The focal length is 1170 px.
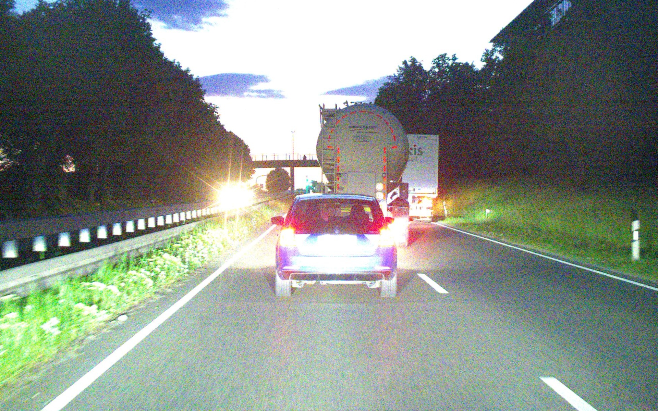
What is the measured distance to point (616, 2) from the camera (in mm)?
50761

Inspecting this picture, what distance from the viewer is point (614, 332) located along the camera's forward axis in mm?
12719

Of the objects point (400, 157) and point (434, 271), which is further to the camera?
point (400, 157)

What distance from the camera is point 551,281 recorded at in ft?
65.4

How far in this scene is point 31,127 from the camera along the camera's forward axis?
2621 inches

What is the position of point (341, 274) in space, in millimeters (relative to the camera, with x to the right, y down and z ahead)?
(186, 924, 14906)

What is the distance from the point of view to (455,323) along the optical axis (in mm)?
13163

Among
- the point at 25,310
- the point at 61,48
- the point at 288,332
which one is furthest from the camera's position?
the point at 61,48

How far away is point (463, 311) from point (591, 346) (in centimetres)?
334

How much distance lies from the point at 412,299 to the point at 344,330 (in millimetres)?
3850

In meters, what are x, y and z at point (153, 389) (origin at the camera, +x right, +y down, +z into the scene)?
(-1.31, 1.41, 8.89)

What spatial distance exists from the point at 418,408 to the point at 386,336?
3.98 m

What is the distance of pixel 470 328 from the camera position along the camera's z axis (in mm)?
13013

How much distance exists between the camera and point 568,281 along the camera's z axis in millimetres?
19999

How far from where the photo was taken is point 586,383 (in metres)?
9.34

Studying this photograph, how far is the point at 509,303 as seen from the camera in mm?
15864

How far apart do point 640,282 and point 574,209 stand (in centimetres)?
2099

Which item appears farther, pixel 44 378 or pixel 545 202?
pixel 545 202

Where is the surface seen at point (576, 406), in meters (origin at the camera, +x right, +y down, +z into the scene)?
(1.78, 1.45, 8.36)

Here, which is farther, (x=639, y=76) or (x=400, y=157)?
(x=639, y=76)

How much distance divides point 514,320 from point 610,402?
5375 millimetres

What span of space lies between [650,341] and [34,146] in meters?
58.5

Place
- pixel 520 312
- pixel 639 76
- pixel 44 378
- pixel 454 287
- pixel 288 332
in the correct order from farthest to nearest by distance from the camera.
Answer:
1. pixel 639 76
2. pixel 454 287
3. pixel 520 312
4. pixel 288 332
5. pixel 44 378
